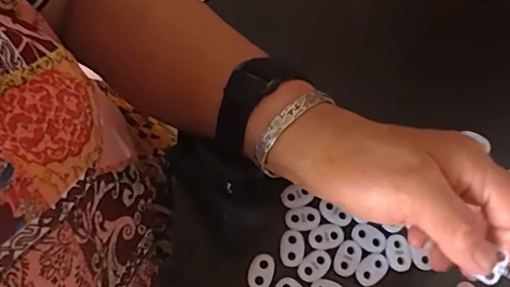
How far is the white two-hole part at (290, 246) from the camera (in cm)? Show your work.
Edge pixels: (292, 230), (292, 267)
Actual size ~ 2.4 cm
Apparent size = 267 - 230 = 37 px
Focal length ~ 510 px
Depth = focal length * actual size / apparent size = 510 * 2.4 / 37 = 33.1 cm
